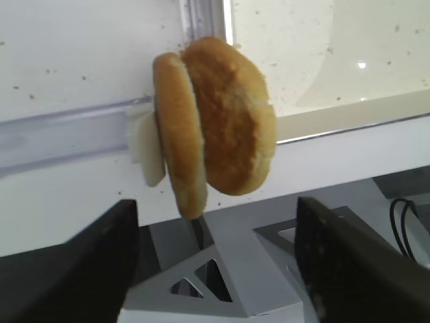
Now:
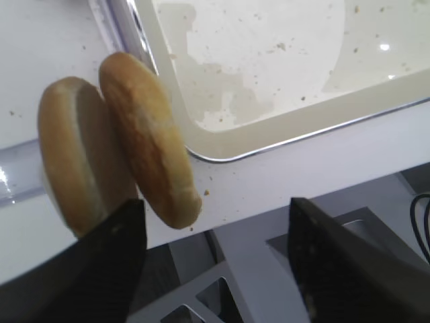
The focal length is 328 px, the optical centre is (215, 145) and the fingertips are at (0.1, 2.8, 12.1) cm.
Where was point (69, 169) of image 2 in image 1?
[189, 130]
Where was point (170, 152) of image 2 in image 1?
[264, 126]
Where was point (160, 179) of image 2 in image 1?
[238, 149]
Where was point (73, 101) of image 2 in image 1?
[187, 74]
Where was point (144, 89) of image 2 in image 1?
[247, 72]
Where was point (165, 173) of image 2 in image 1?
[252, 144]
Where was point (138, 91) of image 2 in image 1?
[241, 73]
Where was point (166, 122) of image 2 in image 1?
[265, 101]
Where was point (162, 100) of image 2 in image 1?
[262, 83]
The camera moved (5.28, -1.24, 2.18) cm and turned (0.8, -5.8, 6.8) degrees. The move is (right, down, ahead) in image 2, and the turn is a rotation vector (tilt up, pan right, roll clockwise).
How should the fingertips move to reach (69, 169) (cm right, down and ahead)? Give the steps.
Match in image 1: (189, 130)
Lens distortion: small
With the camera's turn undone = (189, 130) rotated by (-0.8, 5.8, -6.8) degrees = (221, 136)
Parallax in x = 221 - 69 = 152 px
Pixels from centre = 221 - 215 = 6 px
Depth = (focal length · move right - pixels from centre · move ahead) / parallax = (328 · 5.28 - 6 · 2.18) / 152 = (1731.84 - 13.08) / 152 = 1718.76 / 152 = 11.3 cm
Right of the camera = (x - centre x) · depth / focal length = (69 - 215) · 11.3 / 328 = -5.0 cm
Down from the camera = (y - centre y) · depth / focal length = (169 - 145) · 11.3 / 328 = 0.8 cm
From the fingertips = (right, down, depth) - fingertips = (-5.0, 0.8, 11.3) - (0.1, 2.8, 12.1) = (-5.1, -2.0, -0.8) cm
Between the fingers? no
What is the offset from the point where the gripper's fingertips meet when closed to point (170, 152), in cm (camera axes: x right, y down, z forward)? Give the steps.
Match in image 1: (264, 126)
Lens distortion: small
With the camera's turn undone = (264, 126) rotated by (-0.8, 5.8, -6.8) degrees = (296, 122)
Parallax in x = 296 - 170 = 126 px
Pixels from centre = 296 - 215 = 81 px
Depth = (focal length · move right - pixels from centre · move ahead) / parallax = (328 · 5.28 - 81 · 2.18) / 126 = (1731.84 - 176.58) / 126 = 1555.26 / 126 = 12.3 cm
Right of the camera = (x - centre x) · depth / focal length = (170 - 215) · 12.3 / 328 = -1.7 cm
Down from the camera = (y - centre y) · depth / focal length = (152 - 145) · 12.3 / 328 = 0.3 cm
From the fingertips = (right, down, depth) - fingertips = (-1.7, 0.3, 12.3) - (0.1, 2.8, 12.1) = (-1.8, -2.5, 0.2) cm
Between the fingers? no
